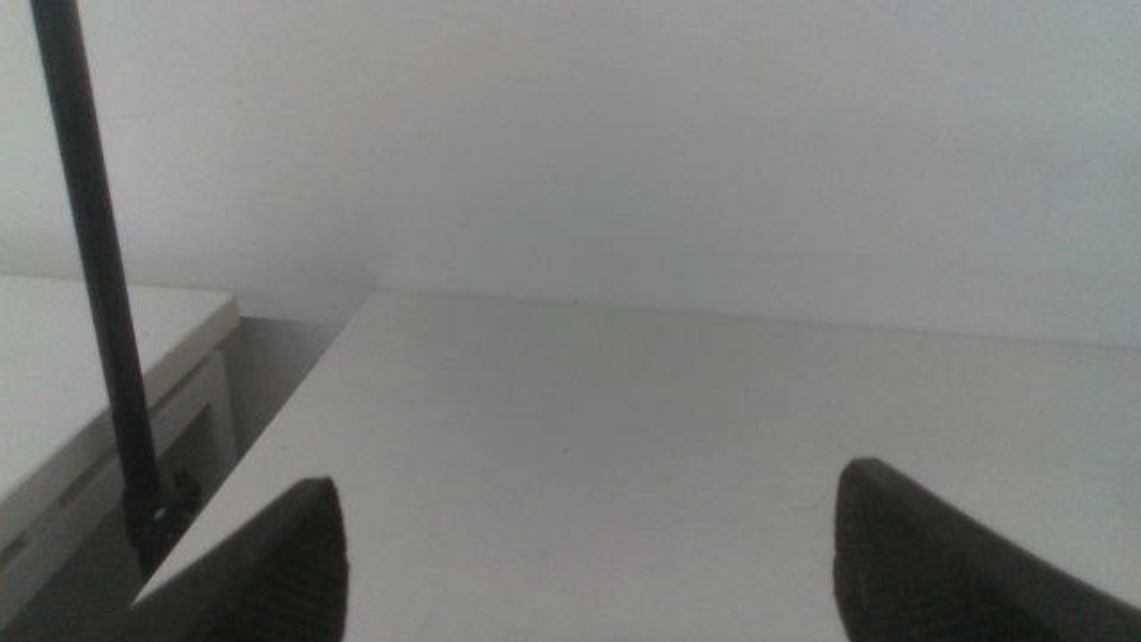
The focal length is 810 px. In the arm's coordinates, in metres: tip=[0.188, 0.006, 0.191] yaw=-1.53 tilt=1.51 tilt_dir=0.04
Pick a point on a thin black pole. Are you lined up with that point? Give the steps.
Thin black pole: at (98, 284)
Going straight down, the gripper lands: below the picture
Offset right in the picture ≈ -0.244 m
Offset up in the picture ≈ 0.302 m
Picture right, in the arm's axes = (cos(yaw), sin(yaw)) = (cos(-1.53), sin(-1.53)) = (0.041, -0.999)
Picture up, in the arm's axes = (-sin(yaw), cos(yaw)) = (0.999, 0.041)
Move = offset right · picture right + offset up · picture up = -0.244 · (0.041, -0.999) + 0.302 · (0.999, 0.041) = (0.292, 0.256) m
Target = tip + move = (0.188, 0.006) + (0.292, 0.256) = (0.480, 0.262) m
Length of the move = √(0.292² + 0.256²) = 0.388 m
Lined up (within 0.02 m)? 0.388 ≥ 0.02, so no
